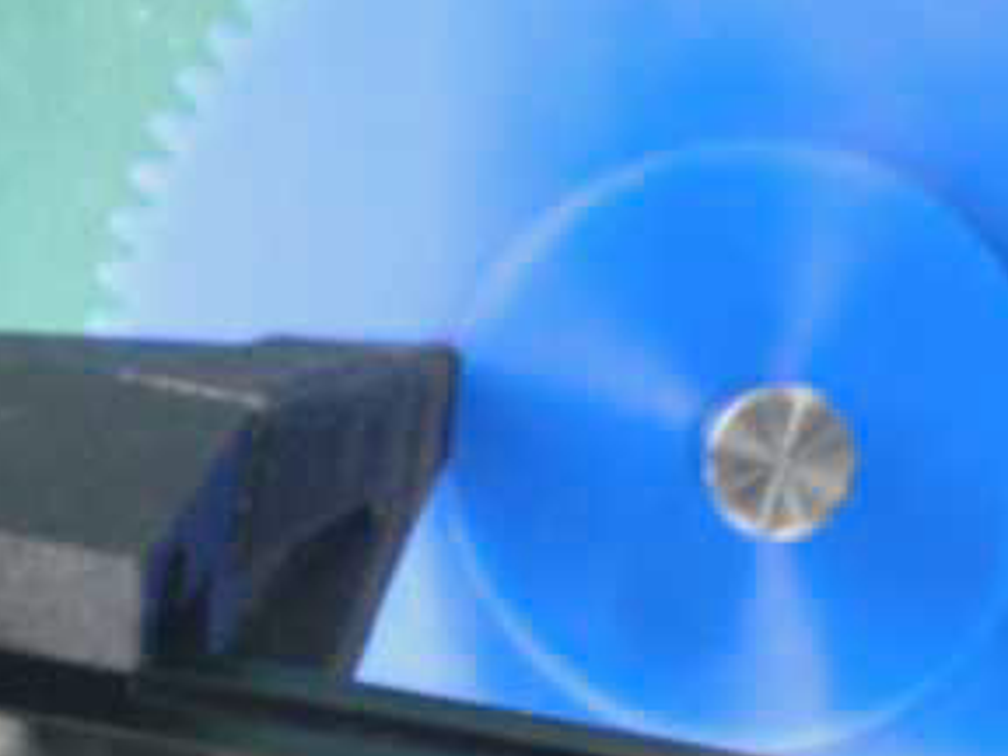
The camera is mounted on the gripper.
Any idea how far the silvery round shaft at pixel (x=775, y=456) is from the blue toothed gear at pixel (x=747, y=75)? 2.9 centimeters.
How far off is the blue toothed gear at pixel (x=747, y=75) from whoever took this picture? 17.3 centimeters.
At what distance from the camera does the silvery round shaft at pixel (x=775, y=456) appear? 17.5 centimeters.
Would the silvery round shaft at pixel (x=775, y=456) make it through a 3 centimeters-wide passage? Yes.
